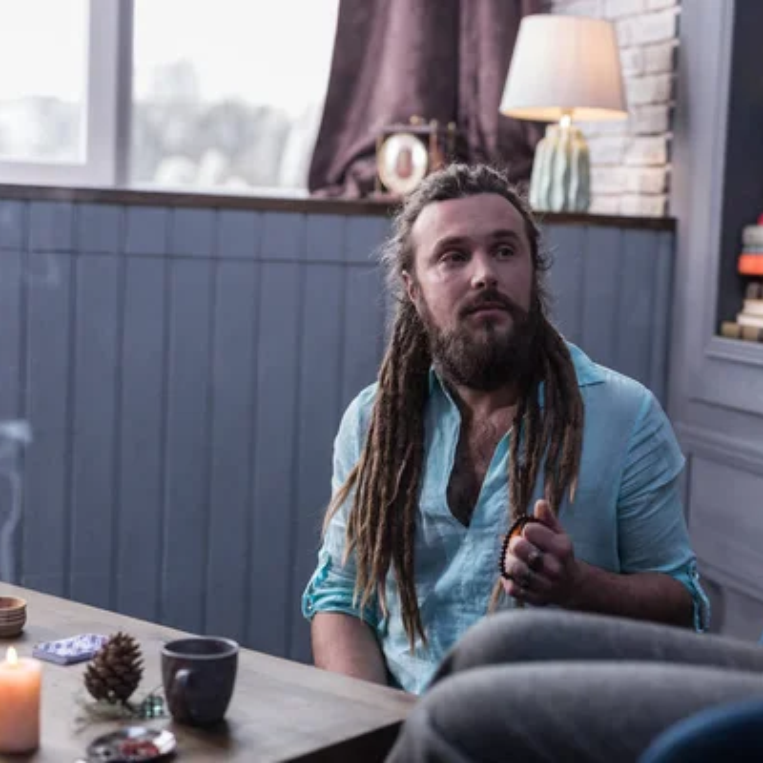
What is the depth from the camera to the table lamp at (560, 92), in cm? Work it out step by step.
Edges: (563, 14), (563, 212)
Actual size across the view ≈ 39.1 cm
Size in the image = 212 - 14 = 198 px
Focal length ≈ 2420 px
Distance from the camera = focal length × actual size / size in the image = 2420 × 39.1 / 198 = 477.9 cm
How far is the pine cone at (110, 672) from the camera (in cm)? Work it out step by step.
Edges: (118, 631), (118, 703)
Actual size across the view ≈ 7.3 cm
Size in the image = 703 - 631 = 72 px
Distance from the camera = focal length × actual size / size in the image = 2420 × 7.3 / 72 = 245.4 cm
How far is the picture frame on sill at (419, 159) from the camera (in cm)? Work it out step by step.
Edges: (412, 116), (411, 192)
Actual size across the view ≈ 15.5 cm
Size in the image = √((412 - 411)² + (192 - 116)²) = 76 px
Distance from the camera = focal length × actual size / size in the image = 2420 × 15.5 / 76 = 493.6 cm
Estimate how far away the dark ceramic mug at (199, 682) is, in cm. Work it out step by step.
Edges: (199, 635), (199, 727)
Actual size across the view ≈ 9.1 cm
Size in the image = 727 - 635 = 92 px
Distance from the camera = focal length × actual size / size in the image = 2420 × 9.1 / 92 = 239.4 cm
